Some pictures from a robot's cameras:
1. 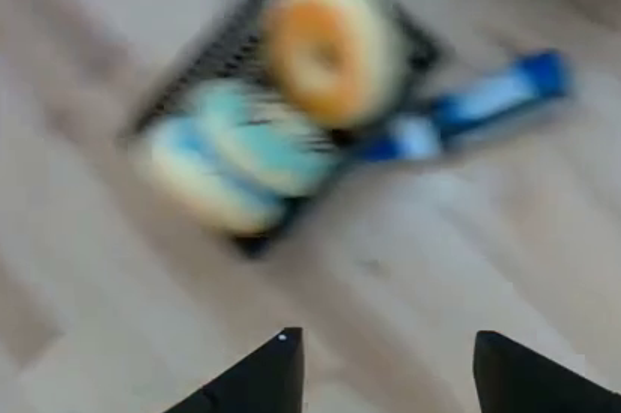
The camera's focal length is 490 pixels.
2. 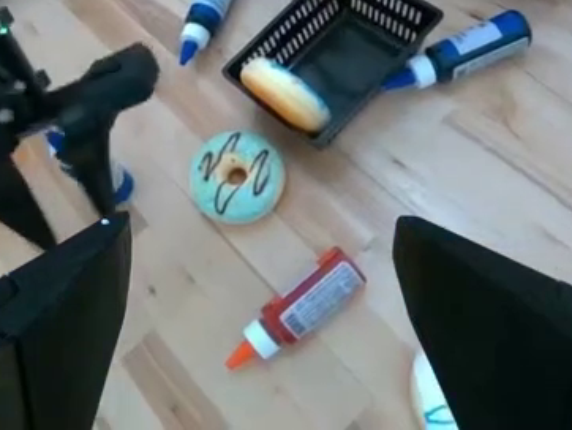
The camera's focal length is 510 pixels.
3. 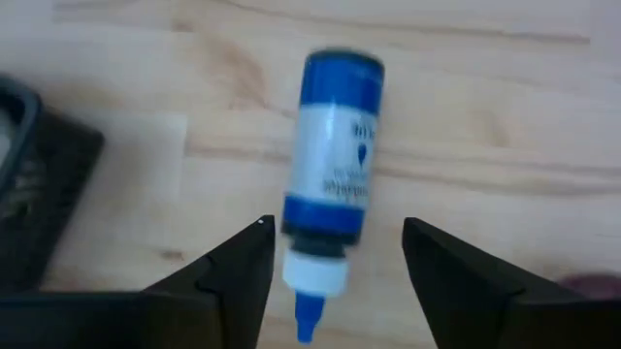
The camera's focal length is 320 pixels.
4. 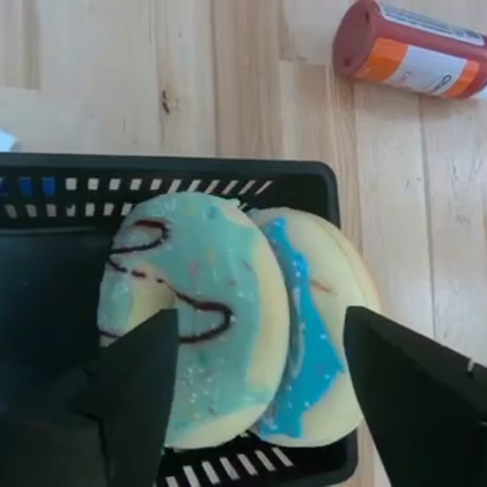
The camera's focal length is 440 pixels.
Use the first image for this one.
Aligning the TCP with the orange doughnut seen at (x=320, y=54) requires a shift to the left.
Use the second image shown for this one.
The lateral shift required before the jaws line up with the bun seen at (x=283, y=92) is 0.040 meters to the right.
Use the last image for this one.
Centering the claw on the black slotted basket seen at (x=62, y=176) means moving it 0.063 meters to the left and 0.029 meters up.
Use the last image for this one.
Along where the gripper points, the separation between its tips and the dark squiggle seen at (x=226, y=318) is 0.013 meters.
